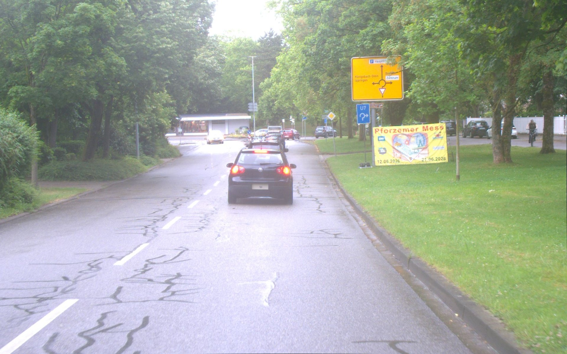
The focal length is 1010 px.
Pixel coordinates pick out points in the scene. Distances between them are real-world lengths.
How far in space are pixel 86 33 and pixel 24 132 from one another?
5845 millimetres

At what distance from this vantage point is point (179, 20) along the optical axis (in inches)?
1564

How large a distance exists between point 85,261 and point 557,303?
7.00 m

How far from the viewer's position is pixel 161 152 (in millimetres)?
63035

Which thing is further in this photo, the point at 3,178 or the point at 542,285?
the point at 3,178

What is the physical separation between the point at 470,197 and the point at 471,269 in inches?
525

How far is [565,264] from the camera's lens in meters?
11.3

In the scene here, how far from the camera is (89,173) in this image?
4295cm

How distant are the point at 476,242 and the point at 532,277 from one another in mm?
3464

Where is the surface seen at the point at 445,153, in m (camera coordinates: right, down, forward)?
(7.36, -0.88, 45.47)

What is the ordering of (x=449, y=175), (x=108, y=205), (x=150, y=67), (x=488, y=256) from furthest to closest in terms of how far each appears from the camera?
(x=150, y=67), (x=449, y=175), (x=108, y=205), (x=488, y=256)

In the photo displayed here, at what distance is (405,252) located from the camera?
14946mm

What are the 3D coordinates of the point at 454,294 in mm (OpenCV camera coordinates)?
(1748, 1218, 10264)

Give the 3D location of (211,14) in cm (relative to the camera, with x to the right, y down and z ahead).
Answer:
(-296, -665, 4268)

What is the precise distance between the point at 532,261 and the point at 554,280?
1339mm

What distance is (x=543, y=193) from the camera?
78.9ft

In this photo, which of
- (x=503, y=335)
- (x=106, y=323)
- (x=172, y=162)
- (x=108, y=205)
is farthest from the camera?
(x=172, y=162)

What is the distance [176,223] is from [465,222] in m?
5.85

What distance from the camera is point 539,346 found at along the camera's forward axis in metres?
7.21

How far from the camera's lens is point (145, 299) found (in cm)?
1030

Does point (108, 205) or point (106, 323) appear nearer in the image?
point (106, 323)

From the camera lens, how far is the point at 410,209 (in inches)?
820

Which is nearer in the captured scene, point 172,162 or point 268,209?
point 268,209
